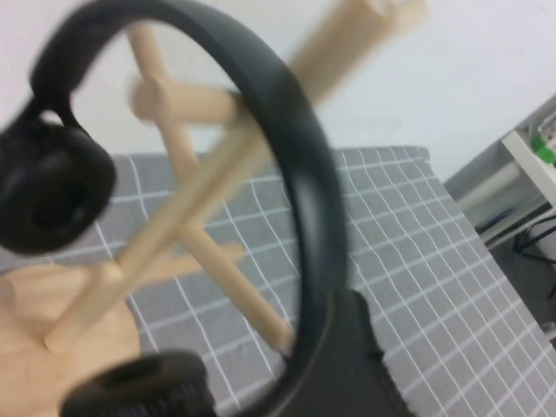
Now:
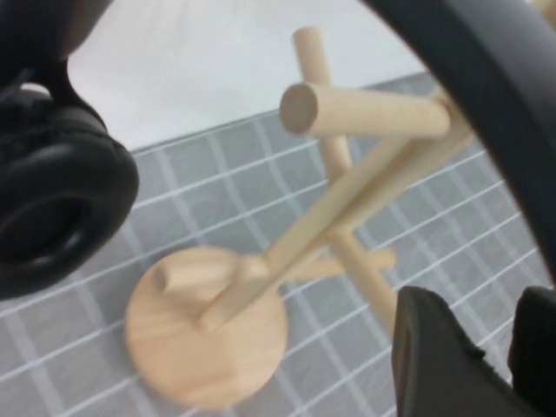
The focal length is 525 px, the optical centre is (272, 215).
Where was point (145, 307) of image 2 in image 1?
out of view
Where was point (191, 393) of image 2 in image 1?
[24, 415]
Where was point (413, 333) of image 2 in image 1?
on the gripper
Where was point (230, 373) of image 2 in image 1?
hidden
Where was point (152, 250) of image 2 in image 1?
[1, 268]
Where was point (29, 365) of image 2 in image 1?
out of view
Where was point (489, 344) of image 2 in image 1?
hidden
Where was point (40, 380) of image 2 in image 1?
out of view
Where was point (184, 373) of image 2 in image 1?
[19, 393]
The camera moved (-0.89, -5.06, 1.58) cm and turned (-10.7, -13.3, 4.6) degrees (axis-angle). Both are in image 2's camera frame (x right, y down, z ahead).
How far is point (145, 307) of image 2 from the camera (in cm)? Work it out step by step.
In image 1: out of view, so can't triangulate
Depth by eye ≈ 35.6 cm
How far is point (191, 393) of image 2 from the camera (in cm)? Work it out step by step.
In image 1: (24, 415)
Lens distortion: small
With the camera's turn undone = (24, 415) rotated by (10.7, 13.3, -4.6) degrees = (180, 311)
Shift in y = 311 - 393 = -82 px
Pixels from centre = 311 - 215 = 96 px
Depth = (focal length · move down - pixels from centre · move ahead) / shift = (525 · (-5.06) - 96 · 1.58) / (-82) = (-2656.5 - 151.68) / (-82) = -2808.18 / (-82) = 34.2 cm
